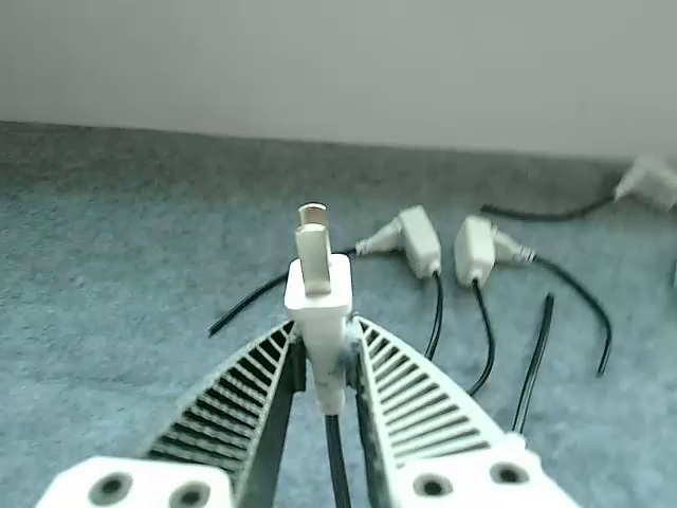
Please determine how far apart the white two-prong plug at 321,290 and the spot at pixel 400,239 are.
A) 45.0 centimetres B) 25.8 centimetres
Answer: B
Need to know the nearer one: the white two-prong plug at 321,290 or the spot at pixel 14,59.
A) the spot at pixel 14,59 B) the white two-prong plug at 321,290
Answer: B
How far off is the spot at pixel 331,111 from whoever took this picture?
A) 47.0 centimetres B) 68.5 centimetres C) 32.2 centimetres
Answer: A
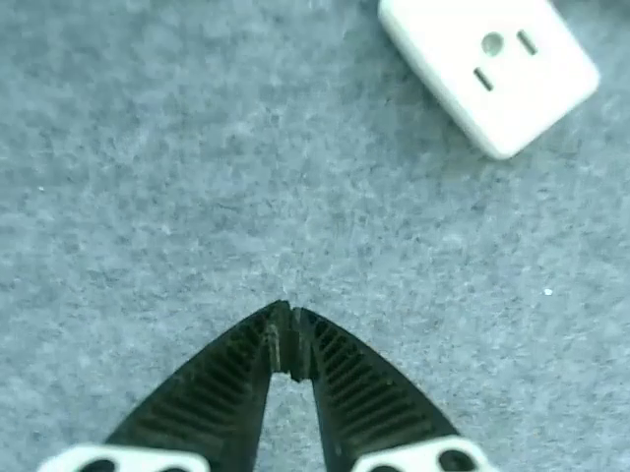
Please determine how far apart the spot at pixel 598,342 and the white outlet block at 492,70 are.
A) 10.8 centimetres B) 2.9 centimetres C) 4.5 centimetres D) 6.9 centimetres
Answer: A
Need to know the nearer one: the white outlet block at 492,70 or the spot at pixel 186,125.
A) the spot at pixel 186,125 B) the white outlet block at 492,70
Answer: B
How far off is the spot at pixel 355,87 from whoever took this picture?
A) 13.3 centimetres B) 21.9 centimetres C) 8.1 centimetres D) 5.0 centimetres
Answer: A
